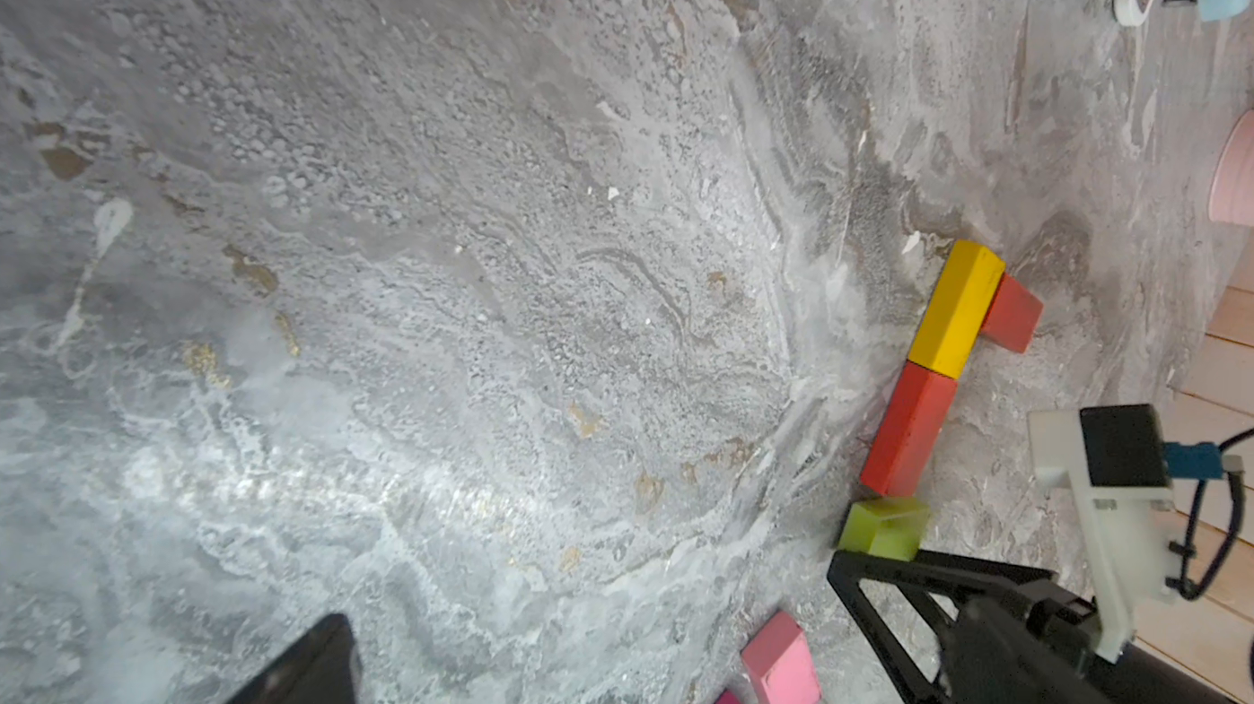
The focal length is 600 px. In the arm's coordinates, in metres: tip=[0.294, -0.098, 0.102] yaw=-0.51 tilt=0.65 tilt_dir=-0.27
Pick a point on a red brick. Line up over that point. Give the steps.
Red brick: pixel (920, 402)
Going straight down, the gripper lands at: (462, 402)
Error right in the image ≈ 0.206 m
Error up in the image ≈ -0.060 m
Image right, in the arm's axes = (cos(yaw), sin(yaw)) = (cos(-0.51), sin(-0.51)) = (0.873, -0.488)
Image up, in the arm's axes = (-sin(yaw), cos(yaw)) = (0.488, 0.873)
Move = error right * image right + error up * image up = 0.206 * (0.873, -0.488) + (-0.060) * (0.488, 0.873) = (0.151, -0.153) m
Target = tip + move = (0.294, -0.098) + (0.151, -0.153) = (0.445, -0.251) m
Distance to move = sqrt(0.151^2 + (-0.153)^2) = 0.215 m
Lined up before moving (within 0.02 m)? 0.215 >= 0.02, so no
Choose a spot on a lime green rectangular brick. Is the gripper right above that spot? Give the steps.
Lime green rectangular brick: pixel (884, 521)
Going straight down, the gripper lands at: (462, 402)
Error right in the image ≈ 0.183 m
Error up in the image ≈ -0.110 m
Image right, in the arm's axes = (cos(yaw), sin(yaw)) = (cos(-0.51), sin(-0.51)) = (0.873, -0.488)
Image up, in the arm's axes = (-sin(yaw), cos(yaw)) = (0.488, 0.873)
Move = error right * image right + error up * image up = 0.183 * (0.873, -0.488) + (-0.110) * (0.488, 0.873) = (0.106, -0.185) m
Target = tip + move = (0.294, -0.098) + (0.106, -0.185) = (0.400, -0.283) m
Distance to move = sqrt(0.106^2 + (-0.185)^2) = 0.213 m
Lined up (within 0.02 m)? 0.213 >= 0.02, so no
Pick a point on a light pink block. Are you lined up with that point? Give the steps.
Light pink block: pixel (776, 656)
Going straight down, the gripper lands at: (462, 402)
Error right in the image ≈ 0.123 m
Error up in the image ≈ -0.154 m
Image right, in the arm's axes = (cos(yaw), sin(yaw)) = (cos(-0.51), sin(-0.51)) = (0.873, -0.488)
Image up, in the arm's axes = (-sin(yaw), cos(yaw)) = (0.488, 0.873)
Move = error right * image right + error up * image up = 0.123 * (0.873, -0.488) + (-0.154) * (0.488, 0.873) = (0.032, -0.194) m
Target = tip + move = (0.294, -0.098) + (0.032, -0.194) = (0.326, -0.292) m
Distance to move = sqrt(0.032^2 + (-0.194)^2) = 0.197 m
Lined up (within 0.02 m)? 0.197 >= 0.02, so no
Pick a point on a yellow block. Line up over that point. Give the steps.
Yellow block: pixel (974, 271)
Going straight down, the gripper lands at: (462, 402)
Error right in the image ≈ 0.235 m
Error up in the image ≈ -0.004 m
Image right, in the arm's axes = (cos(yaw), sin(yaw)) = (cos(-0.51), sin(-0.51)) = (0.873, -0.488)
Image up, in the arm's axes = (-sin(yaw), cos(yaw)) = (0.488, 0.873)
Move = error right * image right + error up * image up = 0.235 * (0.873, -0.488) + (-0.004) * (0.488, 0.873) = (0.203, -0.118) m
Target = tip + move = (0.294, -0.098) + (0.203, -0.118) = (0.497, -0.216) m
Distance to move = sqrt(0.203^2 + (-0.118)^2) = 0.235 m
Lined up before moving (within 0.02 m)? 0.235 >= 0.02, so no
